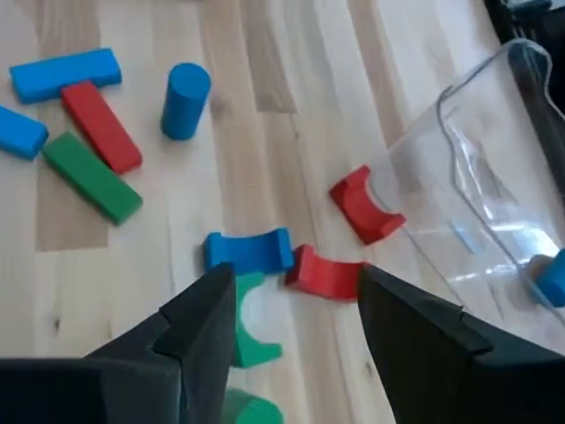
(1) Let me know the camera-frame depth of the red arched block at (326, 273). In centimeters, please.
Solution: Approximately 30.7 centimeters.
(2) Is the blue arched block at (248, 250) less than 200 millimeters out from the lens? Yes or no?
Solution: No.
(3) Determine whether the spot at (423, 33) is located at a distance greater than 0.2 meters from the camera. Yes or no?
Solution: Yes.
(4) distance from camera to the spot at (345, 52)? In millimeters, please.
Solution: Estimated at 410 millimeters.
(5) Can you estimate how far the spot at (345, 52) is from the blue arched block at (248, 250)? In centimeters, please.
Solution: Best guess: 25.1 centimeters.
